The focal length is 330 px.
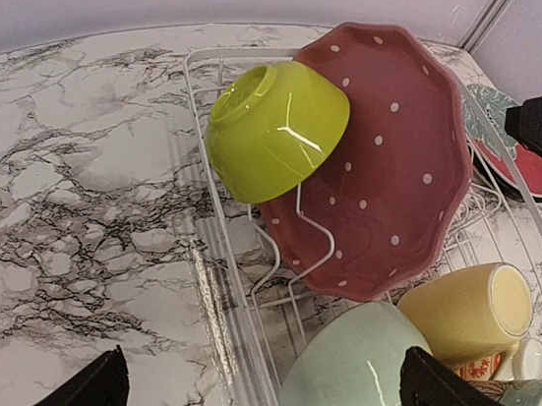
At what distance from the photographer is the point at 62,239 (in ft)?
0.849

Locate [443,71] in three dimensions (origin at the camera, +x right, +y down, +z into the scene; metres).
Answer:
(0.096, -0.073, 0.158)

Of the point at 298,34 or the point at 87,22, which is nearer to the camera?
the point at 87,22

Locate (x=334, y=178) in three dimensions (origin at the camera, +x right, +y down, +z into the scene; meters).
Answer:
(0.047, -0.018, 0.239)

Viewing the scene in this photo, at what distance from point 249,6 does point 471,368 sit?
0.562m

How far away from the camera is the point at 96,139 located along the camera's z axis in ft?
1.033

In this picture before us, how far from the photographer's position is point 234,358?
0.249m

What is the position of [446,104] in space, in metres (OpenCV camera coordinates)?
(0.098, -0.054, 0.162)

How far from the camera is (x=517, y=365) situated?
8.40 inches

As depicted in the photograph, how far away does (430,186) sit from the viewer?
178mm

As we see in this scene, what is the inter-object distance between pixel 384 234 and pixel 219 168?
0.378ft

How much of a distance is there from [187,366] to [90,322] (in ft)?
0.286

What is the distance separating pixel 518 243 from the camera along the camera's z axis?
0.389m

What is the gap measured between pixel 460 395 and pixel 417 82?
0.578 ft

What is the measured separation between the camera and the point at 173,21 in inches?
17.61

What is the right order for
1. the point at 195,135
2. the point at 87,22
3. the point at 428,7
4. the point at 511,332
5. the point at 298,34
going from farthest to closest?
1. the point at 428,7
2. the point at 298,34
3. the point at 87,22
4. the point at 195,135
5. the point at 511,332

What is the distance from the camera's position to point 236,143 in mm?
200

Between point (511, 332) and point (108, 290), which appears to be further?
point (108, 290)

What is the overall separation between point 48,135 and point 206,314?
0.256 meters

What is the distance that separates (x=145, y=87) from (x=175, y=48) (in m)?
0.089

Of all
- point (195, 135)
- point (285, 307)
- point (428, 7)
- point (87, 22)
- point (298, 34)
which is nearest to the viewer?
point (285, 307)

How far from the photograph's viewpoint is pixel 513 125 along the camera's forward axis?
0.158 metres

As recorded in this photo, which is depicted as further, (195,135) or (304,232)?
(195,135)
